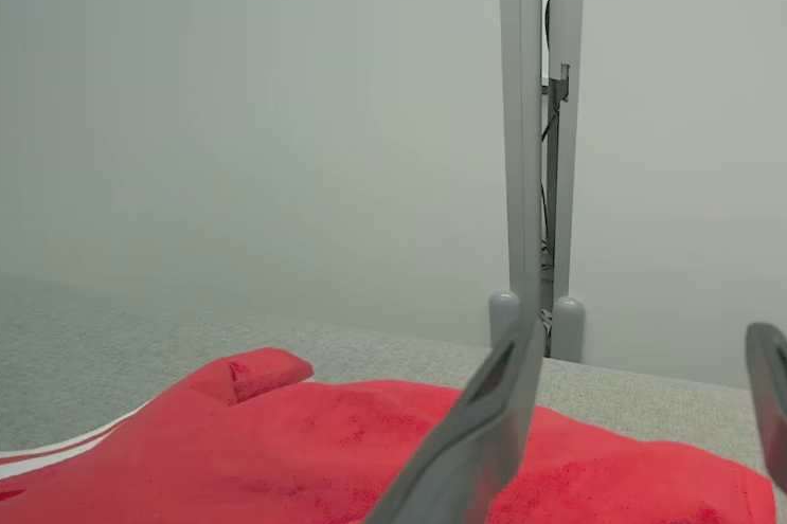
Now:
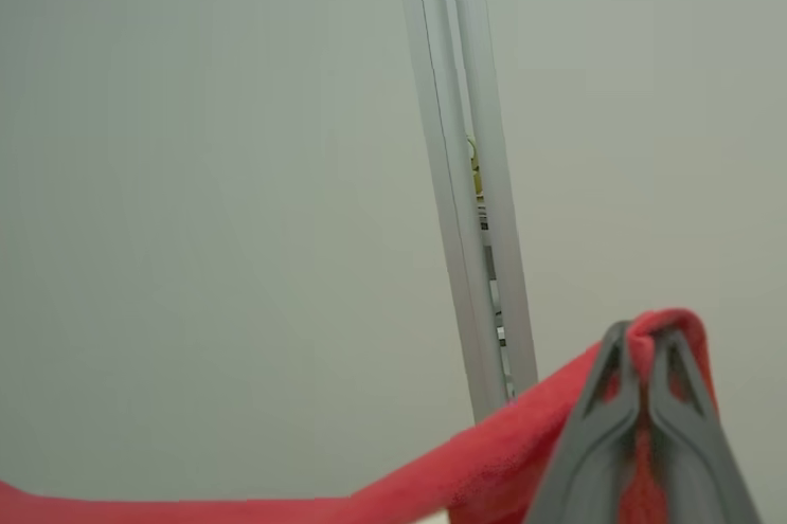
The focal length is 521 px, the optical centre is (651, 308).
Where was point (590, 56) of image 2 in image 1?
out of view
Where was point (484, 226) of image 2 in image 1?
out of view
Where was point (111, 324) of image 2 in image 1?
out of view
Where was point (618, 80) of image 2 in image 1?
out of view
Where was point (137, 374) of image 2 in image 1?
out of view
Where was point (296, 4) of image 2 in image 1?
out of view
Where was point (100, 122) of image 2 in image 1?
out of view
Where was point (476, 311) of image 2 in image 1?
out of view
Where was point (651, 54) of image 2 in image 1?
out of view
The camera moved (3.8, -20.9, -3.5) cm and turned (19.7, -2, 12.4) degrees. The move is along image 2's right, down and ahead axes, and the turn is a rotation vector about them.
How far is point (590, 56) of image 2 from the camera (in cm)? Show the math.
Same point in image 1: out of view, so can't triangulate
Estimated depth ≈ 50.6 cm
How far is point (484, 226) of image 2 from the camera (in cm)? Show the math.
Same point in image 1: out of view, so can't triangulate
Estimated depth ≈ 54.8 cm
